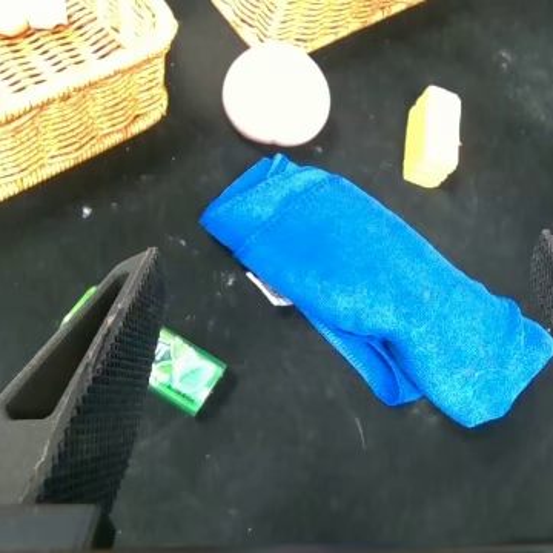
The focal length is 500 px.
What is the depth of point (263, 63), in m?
0.319
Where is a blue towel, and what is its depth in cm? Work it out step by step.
Location: (438, 340)
Opposite edges: (238, 180), (510, 403)
Size in pixels = sqrt((510 - 238)^2 + (403 - 180)^2) = 352 px
Physical size ≈ 19.7 cm
Depth = focal length * physical size / size in pixels = 500 * 19.7 / 352 = 28.0 cm
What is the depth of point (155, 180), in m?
0.307
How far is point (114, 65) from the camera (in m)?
0.251
